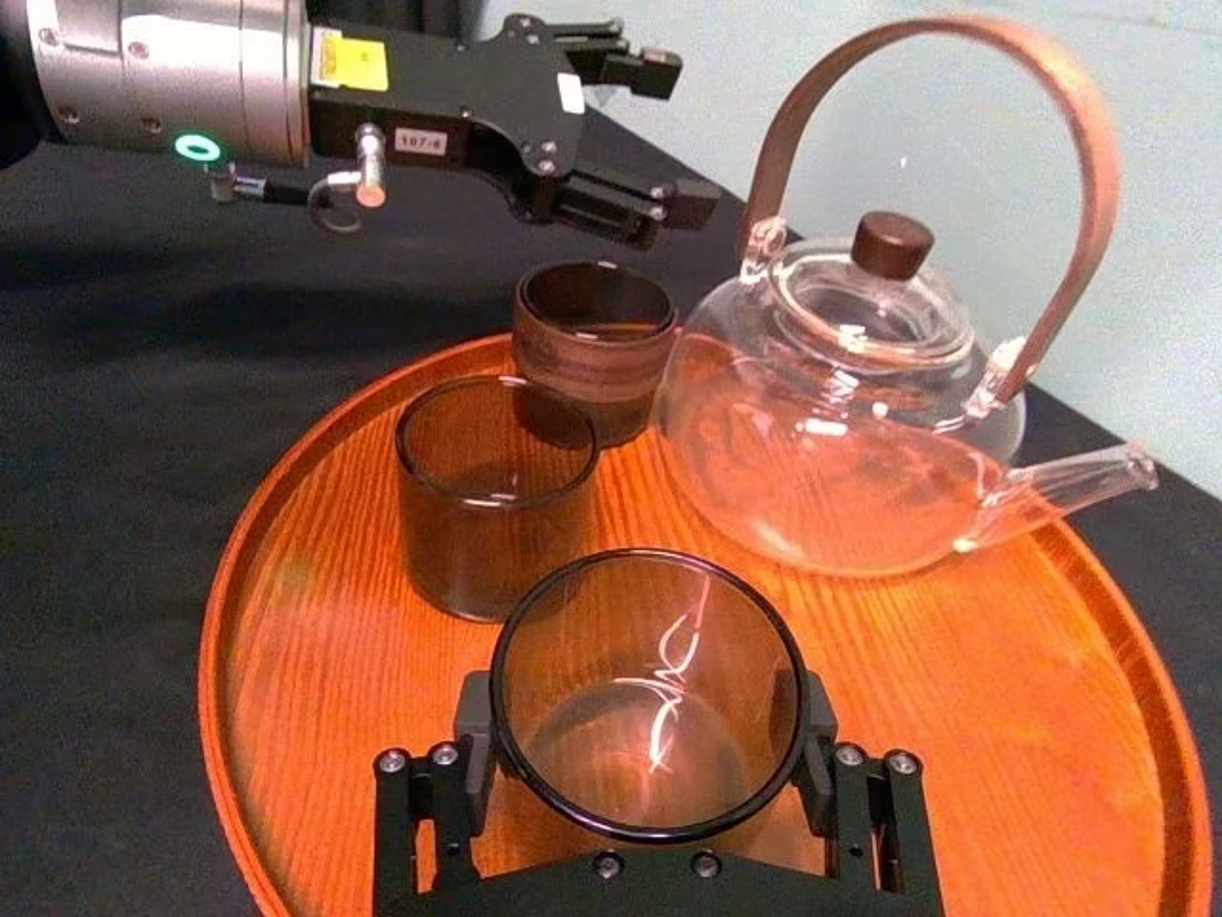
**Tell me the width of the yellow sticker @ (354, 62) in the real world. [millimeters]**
roughly 23 mm

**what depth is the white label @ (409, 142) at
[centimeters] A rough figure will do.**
Estimated at 28 cm.

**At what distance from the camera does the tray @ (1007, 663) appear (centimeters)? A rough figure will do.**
The camera is 28 cm from the tray @ (1007, 663).

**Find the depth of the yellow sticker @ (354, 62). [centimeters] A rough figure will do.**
Roughly 28 cm.

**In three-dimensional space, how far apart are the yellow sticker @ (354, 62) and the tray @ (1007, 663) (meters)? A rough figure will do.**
Roughly 0.33 m in a straight line.

